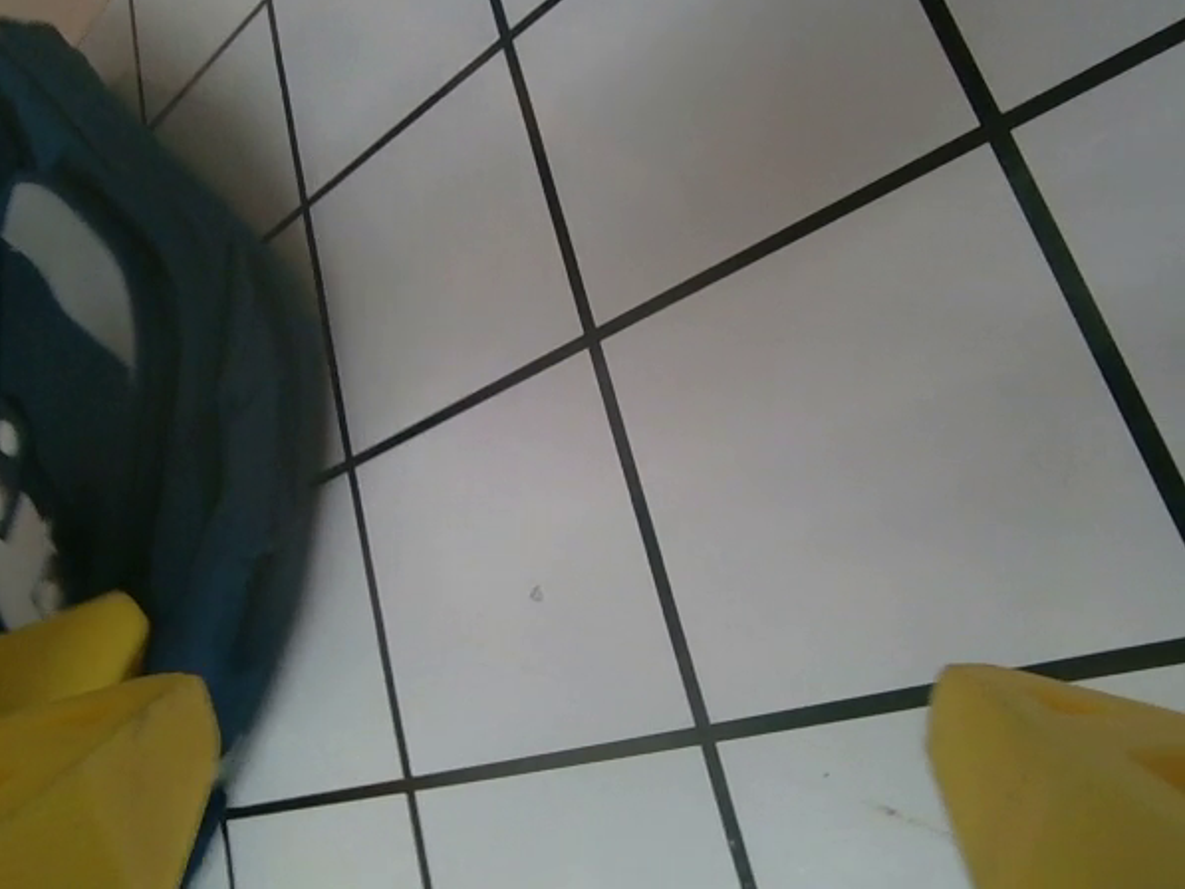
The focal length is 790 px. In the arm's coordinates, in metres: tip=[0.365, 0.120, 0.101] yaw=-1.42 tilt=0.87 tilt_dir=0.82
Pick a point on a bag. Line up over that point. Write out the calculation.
Bag: at (122, 383)
Where the gripper would land: (825, 640)
Error right in the image ≈ -0.201 m
Error up in the image ≈ 0.077 m
Image right, in the arm's axes = (cos(yaw), sin(yaw)) = (cos(-1.42), sin(-1.42)) = (0.150, -0.989)
Image up, in the arm's axes = (-sin(yaw), cos(yaw)) = (0.989, 0.150)
Move = error right × image right + error up × image up = -0.201 × (0.150, -0.989) + 0.077 × (0.989, 0.150) = (0.046, 0.210) m
New position = tip + move = (0.365, 0.120) + (0.046, 0.210) = (0.411, 0.330) m
Distance to move = √(0.046² + 0.210²) = 0.215 m
Lined up before moving (within 0.02 m)? 0.215 ≥ 0.02, so no
